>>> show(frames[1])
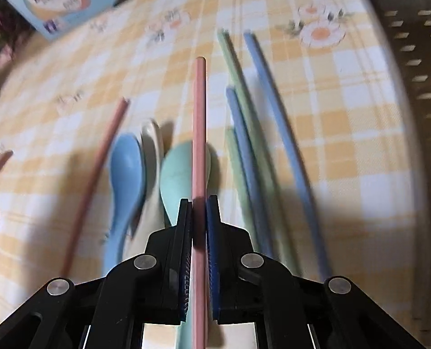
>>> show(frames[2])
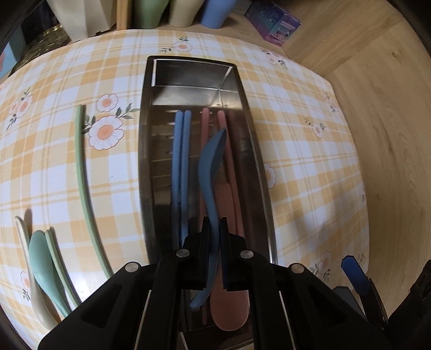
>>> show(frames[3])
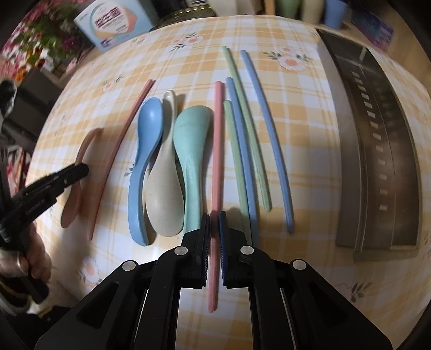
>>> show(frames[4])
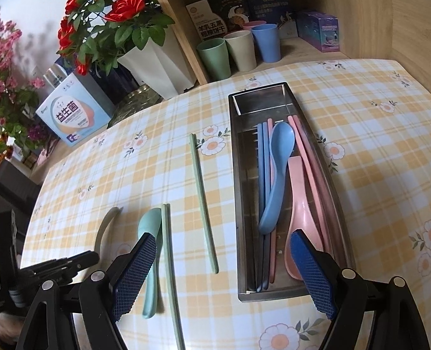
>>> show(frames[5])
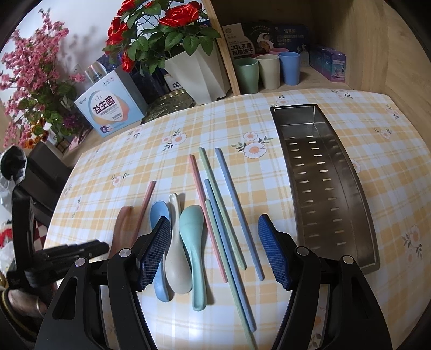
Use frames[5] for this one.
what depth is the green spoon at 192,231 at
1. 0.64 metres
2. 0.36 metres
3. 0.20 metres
3
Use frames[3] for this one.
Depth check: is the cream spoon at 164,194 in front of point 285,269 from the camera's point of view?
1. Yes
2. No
2
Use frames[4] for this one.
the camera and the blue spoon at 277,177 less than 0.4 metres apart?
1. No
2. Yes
2
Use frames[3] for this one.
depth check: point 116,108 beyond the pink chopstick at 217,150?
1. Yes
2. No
1
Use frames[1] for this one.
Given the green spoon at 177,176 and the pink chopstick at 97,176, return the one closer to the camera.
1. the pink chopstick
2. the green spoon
2
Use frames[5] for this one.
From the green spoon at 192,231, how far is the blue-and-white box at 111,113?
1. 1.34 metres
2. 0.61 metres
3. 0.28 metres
2
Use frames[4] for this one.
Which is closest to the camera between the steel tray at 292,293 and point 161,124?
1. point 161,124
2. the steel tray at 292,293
2
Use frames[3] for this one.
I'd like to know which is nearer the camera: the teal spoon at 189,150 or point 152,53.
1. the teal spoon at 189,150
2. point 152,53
1
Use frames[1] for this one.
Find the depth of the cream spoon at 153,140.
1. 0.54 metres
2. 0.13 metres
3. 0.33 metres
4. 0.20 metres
4
